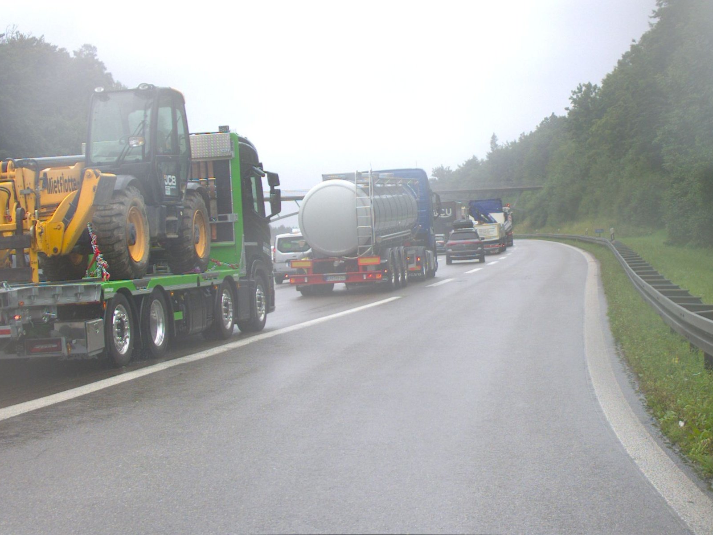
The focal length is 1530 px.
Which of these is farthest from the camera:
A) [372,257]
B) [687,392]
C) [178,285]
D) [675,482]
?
[372,257]

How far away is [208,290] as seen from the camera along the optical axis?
2112 centimetres

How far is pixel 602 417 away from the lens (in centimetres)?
1283

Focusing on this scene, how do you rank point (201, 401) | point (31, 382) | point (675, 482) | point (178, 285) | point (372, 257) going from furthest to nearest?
point (372, 257) → point (178, 285) → point (31, 382) → point (201, 401) → point (675, 482)

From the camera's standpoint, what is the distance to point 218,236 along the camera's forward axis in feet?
72.7

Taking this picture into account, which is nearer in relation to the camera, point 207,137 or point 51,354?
point 51,354

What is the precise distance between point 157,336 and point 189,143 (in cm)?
316

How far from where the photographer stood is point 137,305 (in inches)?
722

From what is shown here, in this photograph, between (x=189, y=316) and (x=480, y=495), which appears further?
(x=189, y=316)

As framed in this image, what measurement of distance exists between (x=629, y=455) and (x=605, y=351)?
29.1 ft

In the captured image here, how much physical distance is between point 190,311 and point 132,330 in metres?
2.43

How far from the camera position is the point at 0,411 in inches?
573

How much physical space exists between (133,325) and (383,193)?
21.6 meters

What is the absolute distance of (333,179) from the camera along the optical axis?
3955 centimetres

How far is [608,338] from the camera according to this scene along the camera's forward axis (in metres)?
21.9

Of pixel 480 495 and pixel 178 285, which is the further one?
pixel 178 285

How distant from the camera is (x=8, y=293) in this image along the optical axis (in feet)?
48.7

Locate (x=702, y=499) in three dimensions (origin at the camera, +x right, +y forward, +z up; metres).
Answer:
(2.01, 8.88, -1.34)

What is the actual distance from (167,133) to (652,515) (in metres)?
13.8

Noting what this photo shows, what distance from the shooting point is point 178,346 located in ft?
67.0

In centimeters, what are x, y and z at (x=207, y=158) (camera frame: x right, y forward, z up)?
(-232, 2374, 169)

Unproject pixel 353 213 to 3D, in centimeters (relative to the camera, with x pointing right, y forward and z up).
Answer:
(-8, 3929, 138)

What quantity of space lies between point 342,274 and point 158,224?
64.1ft
